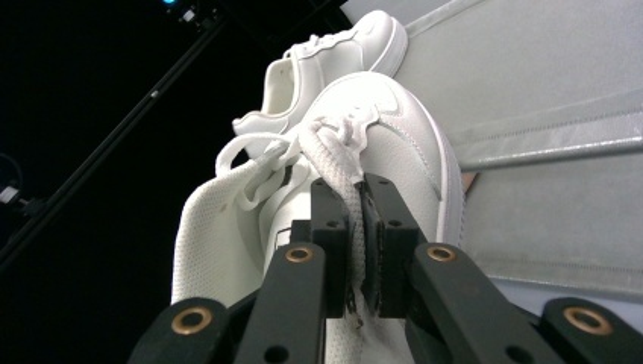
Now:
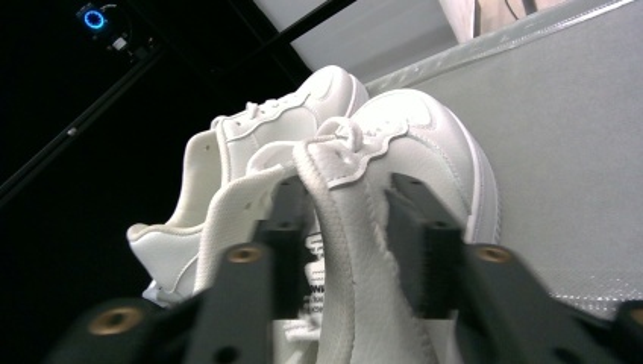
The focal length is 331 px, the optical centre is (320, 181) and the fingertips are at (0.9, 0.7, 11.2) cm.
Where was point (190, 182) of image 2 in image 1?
[269, 97]
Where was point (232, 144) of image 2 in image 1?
[302, 62]
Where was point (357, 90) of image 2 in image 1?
[396, 29]
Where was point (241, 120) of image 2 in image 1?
[307, 46]
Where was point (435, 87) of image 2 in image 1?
[460, 20]
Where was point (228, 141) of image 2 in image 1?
[299, 59]
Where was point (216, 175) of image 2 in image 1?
[288, 91]
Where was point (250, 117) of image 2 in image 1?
[314, 45]
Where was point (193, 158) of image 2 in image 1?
[271, 79]
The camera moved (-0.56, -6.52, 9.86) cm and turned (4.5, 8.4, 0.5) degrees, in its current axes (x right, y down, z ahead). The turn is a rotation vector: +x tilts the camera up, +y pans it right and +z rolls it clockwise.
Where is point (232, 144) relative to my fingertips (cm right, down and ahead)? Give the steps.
Match in image 1: (302, 62)
Lens distortion: small
Corrected for the turn = (302, 62) rotated by (-4.5, -8.4, -0.5) degrees = (253, 89)
Parallax in y = 89 - 144 = -55 px
Pixels from centre = 89 - 181 = -92 px
Depth = (focal length * move down - pixels from centre * move ahead) / parallax = (331 * (-6.52) - (-92) * 9.86) / (-55) = (-2158.12 - (-907.12)) / (-55) = -1251 / (-55) = 22.7 cm
Right of the camera = (x - centre x) * depth / focal length = (232 - 320) * 22.7 / 331 = -6.0 cm
Down from the camera = (y - centre y) * depth / focal length = (144 - 181) * 22.7 / 331 = -2.5 cm
From the fingertips = (right, down, depth) - fingertips = (-6.0, -2.5, 22.7) - (0.9, 0.7, 11.2) = (-6.9, -3.2, 11.5) cm
If I closed now, would that point be between the fingertips? no
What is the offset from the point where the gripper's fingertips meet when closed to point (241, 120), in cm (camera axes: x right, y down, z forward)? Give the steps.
Match in image 1: (307, 46)
Lens distortion: small
Corrected for the turn = (307, 46) rotated by (-4.5, -8.4, -0.5) degrees = (258, 74)
Parallax in y = 74 - 120 = -46 px
Pixels from centre = 74 - 181 = -107 px
Depth = (focal length * move down - pixels from centre * move ahead) / parallax = (331 * (-6.52) - (-107) * 9.86) / (-46) = (-2158.12 - (-1055.02)) / (-46) = -1103.1 / (-46) = 24.0 cm
Right of the camera = (x - centre x) * depth / focal length = (241 - 320) * 24.0 / 331 = -5.7 cm
Down from the camera = (y - centre y) * depth / focal length = (120 - 181) * 24.0 / 331 = -4.4 cm
From the fingertips = (right, down, depth) - fingertips = (-5.7, -4.4, 24.0) - (0.9, 0.7, 11.2) = (-6.6, -5.1, 12.8) cm
If I closed now, would that point be between the fingertips? no
